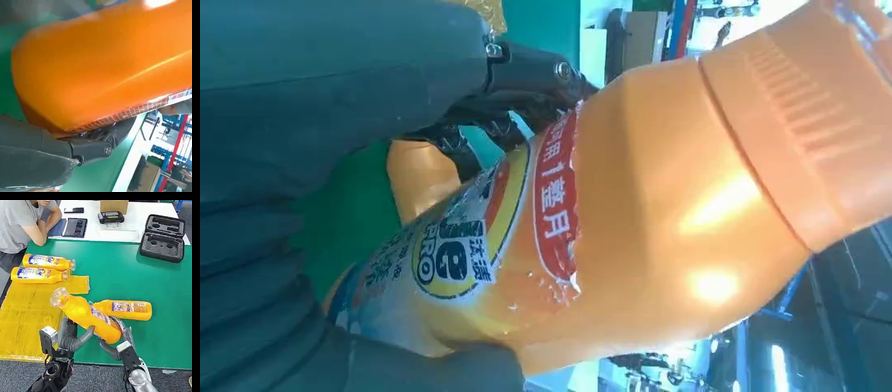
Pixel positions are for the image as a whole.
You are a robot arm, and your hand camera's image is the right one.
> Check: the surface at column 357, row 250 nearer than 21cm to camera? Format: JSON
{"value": false}
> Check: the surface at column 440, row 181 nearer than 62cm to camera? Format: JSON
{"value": true}
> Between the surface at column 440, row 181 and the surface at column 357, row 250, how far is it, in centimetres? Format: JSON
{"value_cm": 10.9}
